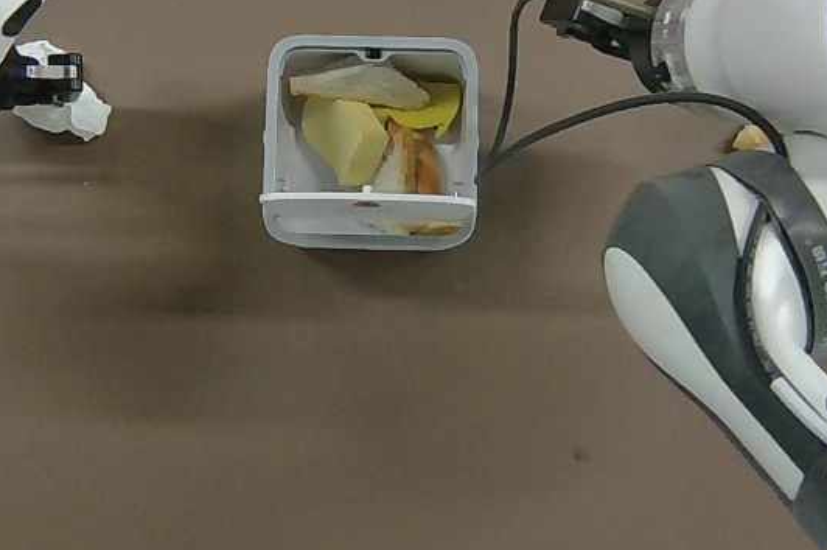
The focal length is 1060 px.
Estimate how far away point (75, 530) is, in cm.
83.8
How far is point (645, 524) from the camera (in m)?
0.84
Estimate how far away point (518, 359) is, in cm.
85.9
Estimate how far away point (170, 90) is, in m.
0.89
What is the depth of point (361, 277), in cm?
86.5
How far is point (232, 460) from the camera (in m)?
0.85
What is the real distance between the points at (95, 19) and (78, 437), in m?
0.34
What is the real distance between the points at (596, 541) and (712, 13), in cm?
49.4
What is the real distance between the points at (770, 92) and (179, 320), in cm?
54.0
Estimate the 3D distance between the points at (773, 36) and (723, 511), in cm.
52.3
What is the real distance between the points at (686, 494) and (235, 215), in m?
0.43
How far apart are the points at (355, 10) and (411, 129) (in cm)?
12.4
